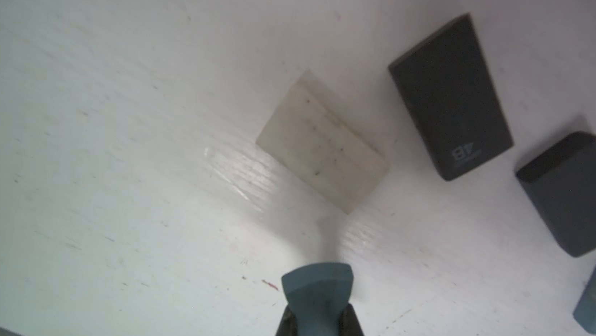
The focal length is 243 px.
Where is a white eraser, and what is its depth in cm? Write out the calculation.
Pixel: (320, 140)
Edge pixels: (278, 105), (379, 183)
Span in the image = sqrt((379 - 278)^2 + (183 - 105)^2) = 128 px
Real span ≈ 4.4 cm
Depth = focal length * real span / span in the image = 243 * 4.4 / 128 = 8.4 cm
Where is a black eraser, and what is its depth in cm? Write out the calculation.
Pixel: (450, 99)
Edge pixels: (427, 38), (486, 161)
Span in the image = sqrt((486 - 427)^2 + (161 - 38)^2) = 136 px
Real span ≈ 4.4 cm
Depth = focal length * real span / span in the image = 243 * 4.4 / 136 = 7.9 cm
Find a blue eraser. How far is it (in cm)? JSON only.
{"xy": [317, 286], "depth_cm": 8.6}
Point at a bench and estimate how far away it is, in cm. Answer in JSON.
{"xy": [128, 152], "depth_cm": 9.7}
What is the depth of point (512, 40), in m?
0.08
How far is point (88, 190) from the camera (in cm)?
10.4
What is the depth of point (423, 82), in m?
0.08
